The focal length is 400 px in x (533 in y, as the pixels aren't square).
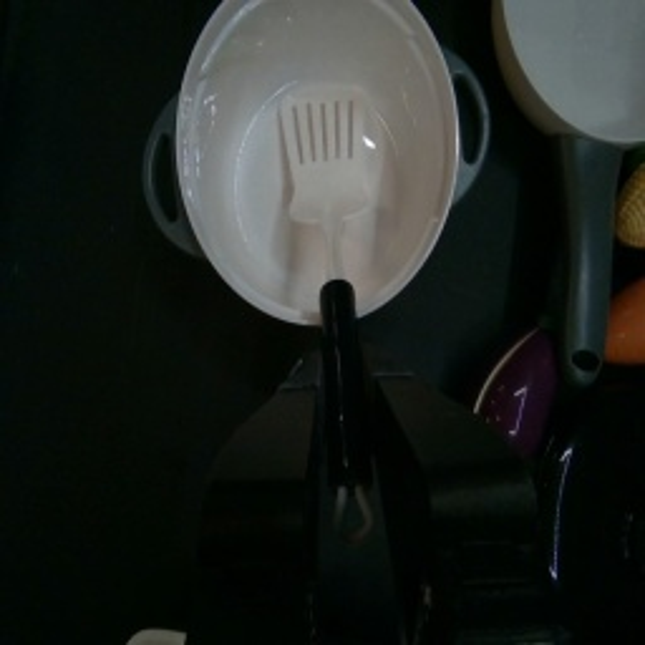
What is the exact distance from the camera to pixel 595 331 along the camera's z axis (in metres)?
0.183

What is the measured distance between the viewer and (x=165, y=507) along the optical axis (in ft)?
0.685

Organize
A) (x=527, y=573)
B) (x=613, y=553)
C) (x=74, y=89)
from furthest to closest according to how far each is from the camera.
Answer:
1. (x=74, y=89)
2. (x=613, y=553)
3. (x=527, y=573)

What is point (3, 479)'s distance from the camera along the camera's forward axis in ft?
0.674

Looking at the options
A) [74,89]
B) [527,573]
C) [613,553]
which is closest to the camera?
[527,573]

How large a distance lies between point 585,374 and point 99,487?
0.246 metres

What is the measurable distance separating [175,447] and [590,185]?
235 millimetres

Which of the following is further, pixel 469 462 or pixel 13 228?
pixel 13 228

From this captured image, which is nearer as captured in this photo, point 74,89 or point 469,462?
point 469,462

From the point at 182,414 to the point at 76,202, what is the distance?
0.106 meters

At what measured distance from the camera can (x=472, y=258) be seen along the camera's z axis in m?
0.225

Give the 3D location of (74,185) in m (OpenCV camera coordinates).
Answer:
(-0.139, -0.057, 0.218)

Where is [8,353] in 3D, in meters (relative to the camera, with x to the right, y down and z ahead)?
(-0.170, 0.013, 0.210)

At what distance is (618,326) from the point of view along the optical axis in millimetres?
200

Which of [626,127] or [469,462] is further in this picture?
[626,127]

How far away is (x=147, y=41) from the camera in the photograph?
0.741 feet

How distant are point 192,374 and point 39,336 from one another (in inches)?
3.32

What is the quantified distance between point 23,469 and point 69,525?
0.107ft

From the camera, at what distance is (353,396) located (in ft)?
0.415

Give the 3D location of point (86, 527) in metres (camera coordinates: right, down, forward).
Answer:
(-0.125, 0.082, 0.206)

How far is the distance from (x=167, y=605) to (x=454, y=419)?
7.33 inches

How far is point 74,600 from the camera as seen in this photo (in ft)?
0.667

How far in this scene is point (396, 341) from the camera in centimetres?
22.0
